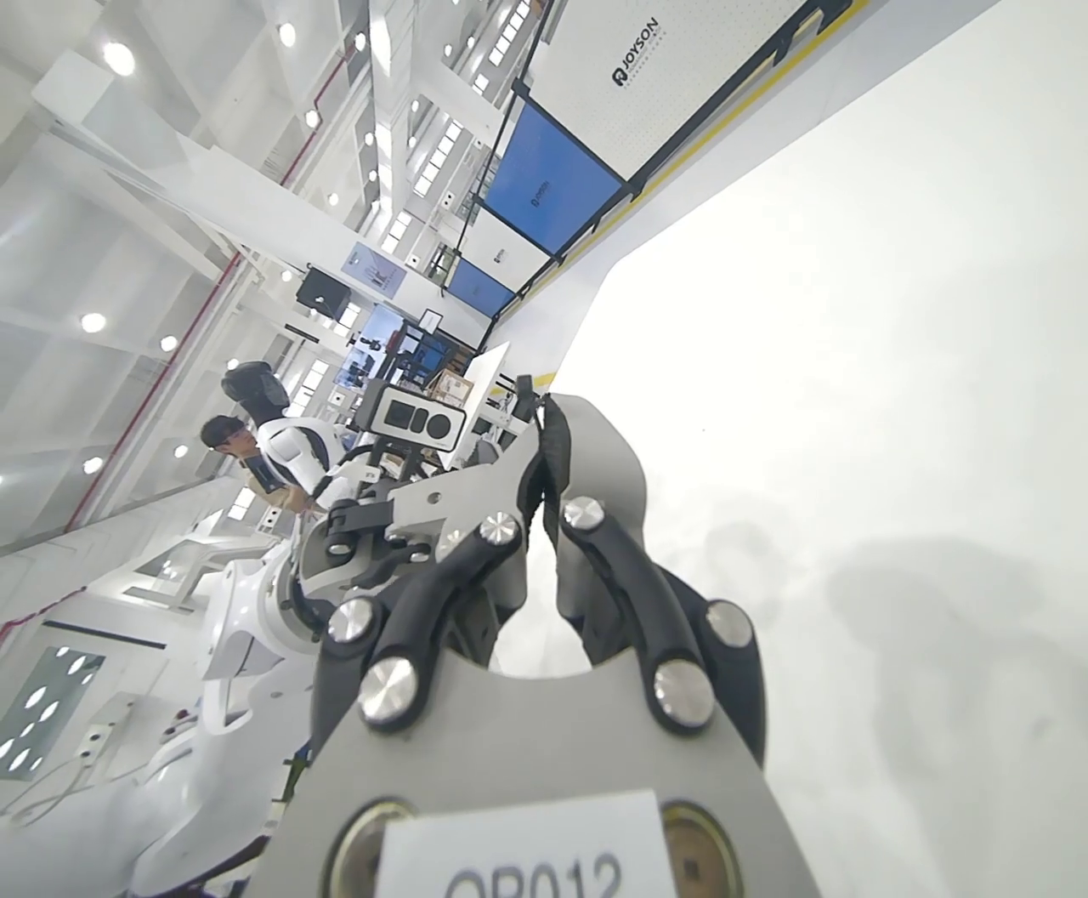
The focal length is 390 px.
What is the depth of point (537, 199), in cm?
324.8
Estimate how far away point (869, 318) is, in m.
0.224
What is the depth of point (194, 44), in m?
3.280
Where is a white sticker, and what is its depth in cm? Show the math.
Location: (602, 846)
Endpoints: (382, 844), (665, 844)
Apparent size = 665 - 382 = 283 px
Physical size ~ 3.4 cm
Depth = focal length * physical size / apparent size = 390 * 3.4 / 283 = 4.7 cm
